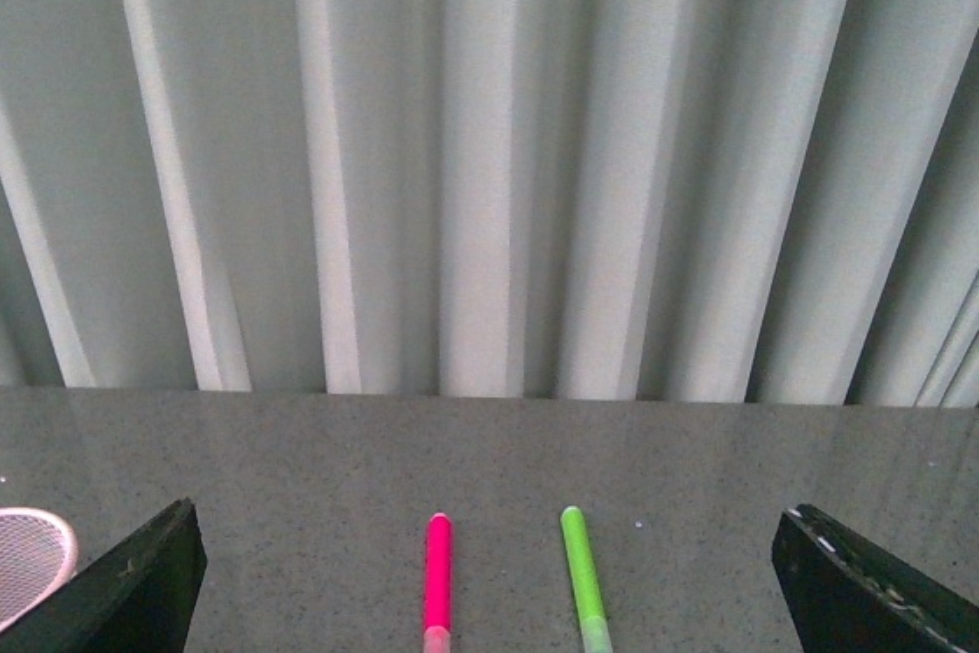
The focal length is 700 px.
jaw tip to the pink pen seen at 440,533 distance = 38.0 centimeters
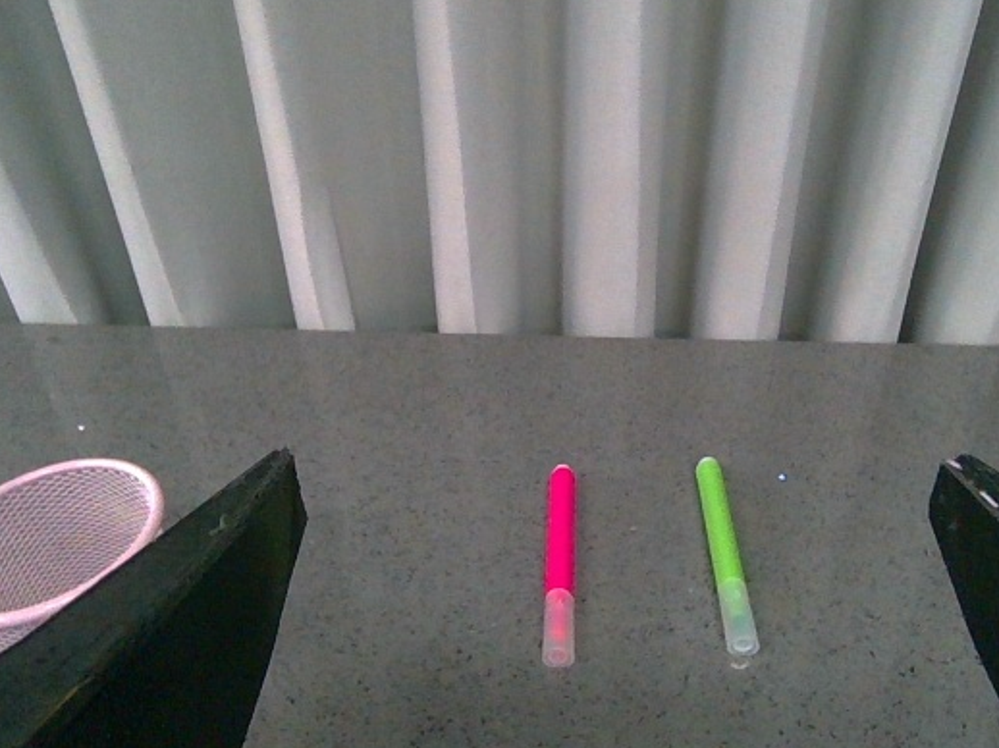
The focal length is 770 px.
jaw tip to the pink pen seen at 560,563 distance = 33.7 centimeters
